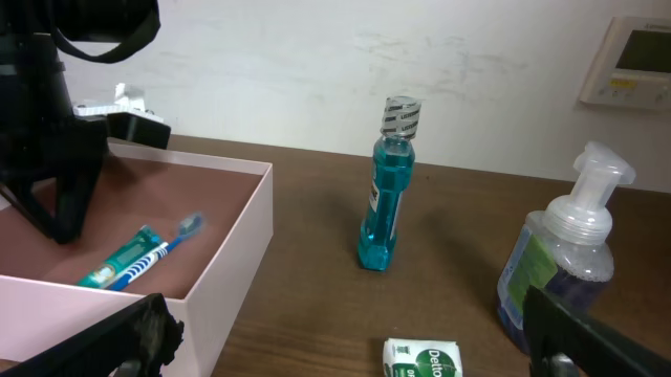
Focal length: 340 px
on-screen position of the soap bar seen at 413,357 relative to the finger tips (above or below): below
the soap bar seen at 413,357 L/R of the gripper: right
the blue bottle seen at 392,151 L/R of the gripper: right
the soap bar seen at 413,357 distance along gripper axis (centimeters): 9.7
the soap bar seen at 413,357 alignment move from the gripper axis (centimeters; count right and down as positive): [5.7, 13.9]
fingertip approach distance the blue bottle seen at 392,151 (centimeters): 21.4
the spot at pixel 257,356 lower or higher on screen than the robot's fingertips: lower
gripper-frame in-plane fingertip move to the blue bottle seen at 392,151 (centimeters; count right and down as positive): [5.1, 2.4]
